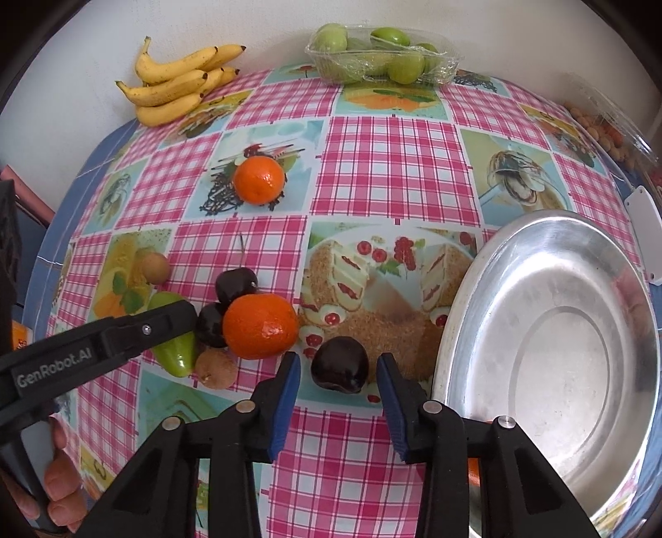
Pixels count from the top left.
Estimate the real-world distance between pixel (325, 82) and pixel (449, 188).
I get 0.224 m.
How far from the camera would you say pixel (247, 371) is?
The depth is 0.145 m.
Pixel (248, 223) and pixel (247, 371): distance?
It comes to 0.107 m.
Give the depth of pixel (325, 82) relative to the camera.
Close to 0.243 m.
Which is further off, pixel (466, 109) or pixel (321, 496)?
pixel (466, 109)
